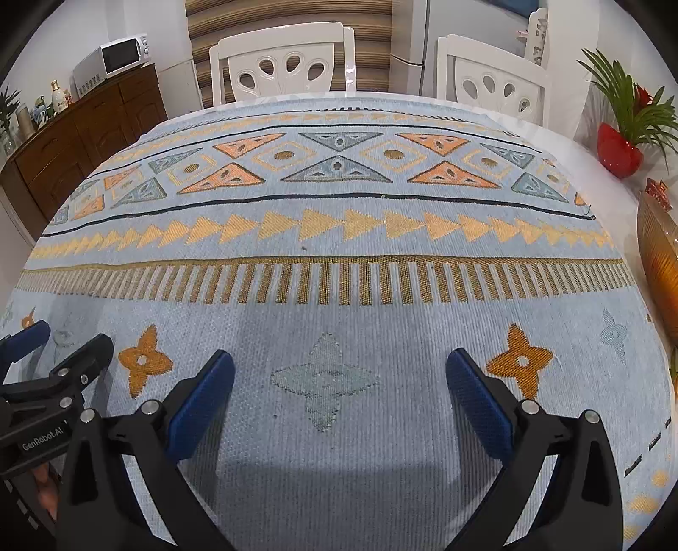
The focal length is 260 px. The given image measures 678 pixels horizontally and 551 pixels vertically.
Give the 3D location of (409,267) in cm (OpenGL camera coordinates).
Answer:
(3.9, 0.7, -14.3)

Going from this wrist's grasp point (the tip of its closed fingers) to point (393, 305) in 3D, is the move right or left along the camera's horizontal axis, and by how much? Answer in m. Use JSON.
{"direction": "right", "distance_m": 0.026}

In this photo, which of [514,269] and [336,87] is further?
[336,87]

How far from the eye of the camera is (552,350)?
0.107 meters

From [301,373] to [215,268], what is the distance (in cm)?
8.3

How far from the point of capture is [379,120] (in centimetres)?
26.4

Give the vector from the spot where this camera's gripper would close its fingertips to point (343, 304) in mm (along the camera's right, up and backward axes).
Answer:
(1, 24, -1)

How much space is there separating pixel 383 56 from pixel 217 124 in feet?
5.023

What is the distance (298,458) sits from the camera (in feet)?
0.283

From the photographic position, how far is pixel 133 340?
115mm

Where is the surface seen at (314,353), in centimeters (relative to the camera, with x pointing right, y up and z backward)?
(-1.1, -3.3, -11.5)

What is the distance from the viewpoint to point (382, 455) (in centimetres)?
8.7

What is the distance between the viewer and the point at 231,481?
7.8cm

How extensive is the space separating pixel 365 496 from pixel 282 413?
0.050 m

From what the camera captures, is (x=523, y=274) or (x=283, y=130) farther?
(x=283, y=130)

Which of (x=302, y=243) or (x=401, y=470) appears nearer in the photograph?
(x=401, y=470)

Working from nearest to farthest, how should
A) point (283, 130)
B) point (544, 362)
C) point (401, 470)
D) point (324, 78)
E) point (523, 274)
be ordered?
point (401, 470) → point (544, 362) → point (523, 274) → point (283, 130) → point (324, 78)

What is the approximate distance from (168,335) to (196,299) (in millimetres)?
26

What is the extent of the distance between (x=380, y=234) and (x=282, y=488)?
14.6cm

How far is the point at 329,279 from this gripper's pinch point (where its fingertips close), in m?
0.039

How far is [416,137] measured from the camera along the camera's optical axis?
0.783 feet

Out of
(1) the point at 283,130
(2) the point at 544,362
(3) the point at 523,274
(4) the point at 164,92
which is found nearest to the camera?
(2) the point at 544,362

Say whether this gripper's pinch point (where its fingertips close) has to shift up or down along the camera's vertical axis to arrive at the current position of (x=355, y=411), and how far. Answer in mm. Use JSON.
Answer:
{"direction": "down", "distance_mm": 18}

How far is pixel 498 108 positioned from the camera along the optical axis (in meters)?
0.481

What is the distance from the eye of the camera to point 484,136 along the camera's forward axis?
0.255 m

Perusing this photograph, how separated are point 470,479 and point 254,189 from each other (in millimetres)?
230

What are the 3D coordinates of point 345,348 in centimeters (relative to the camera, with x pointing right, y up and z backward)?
(0.3, -3.1, -11.6)
